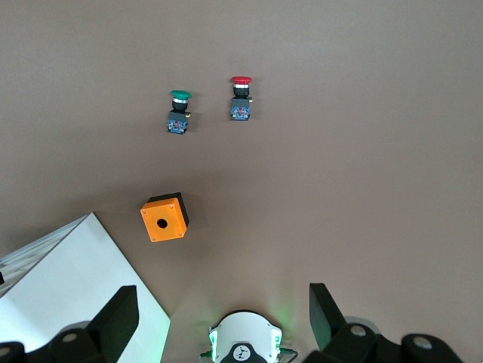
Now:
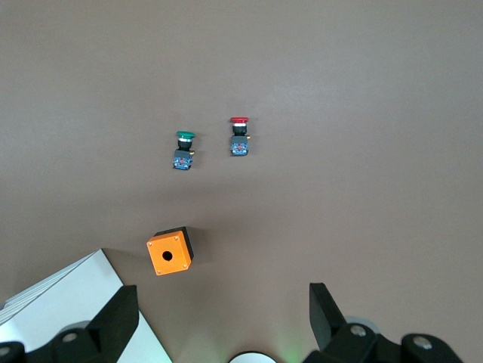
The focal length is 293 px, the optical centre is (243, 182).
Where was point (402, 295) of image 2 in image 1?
[395, 264]
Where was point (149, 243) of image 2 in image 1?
[142, 211]
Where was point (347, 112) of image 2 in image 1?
[362, 76]
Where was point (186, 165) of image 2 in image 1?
[182, 129]
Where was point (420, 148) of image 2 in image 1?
[435, 120]
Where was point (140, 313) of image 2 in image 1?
[136, 273]
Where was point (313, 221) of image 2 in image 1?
[314, 192]
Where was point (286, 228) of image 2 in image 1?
[285, 197]
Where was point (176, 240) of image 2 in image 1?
[172, 208]
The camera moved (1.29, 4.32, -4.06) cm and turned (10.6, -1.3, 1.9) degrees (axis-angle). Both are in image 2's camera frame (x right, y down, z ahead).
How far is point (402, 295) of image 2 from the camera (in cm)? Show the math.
In image 1: (395, 264)
Lens distortion: small
Corrected for the turn = (395, 264) rotated by (-10.6, 1.3, -1.9) degrees = (419, 322)
Parallax in y = 322 - 295 = 27 px
Pixels from centre = 322 - 182 = 140 px
Depth = (focal length * move down - pixels from centre * move ahead) / parallax = (293 * 4.32 - 140 * (-4.06)) / 27 = (1265.76 - (-568.4)) / 27 = 1834.16 / 27 = 67.9 cm
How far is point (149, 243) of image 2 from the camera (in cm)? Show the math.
In image 1: (142, 211)
Lens distortion: small
Corrected for the turn = (142, 211) rotated by (-10.6, 1.3, -1.9) degrees = (148, 270)
Parallax in y = 270 - 243 = 27 px
Pixels from centre = 270 - 182 = 88 px
Depth = (focal length * move down - pixels from centre * move ahead) / parallax = (293 * 4.32 - 88 * (-4.06)) / 27 = (1265.76 - (-357.28)) / 27 = 1623.04 / 27 = 60.1 cm
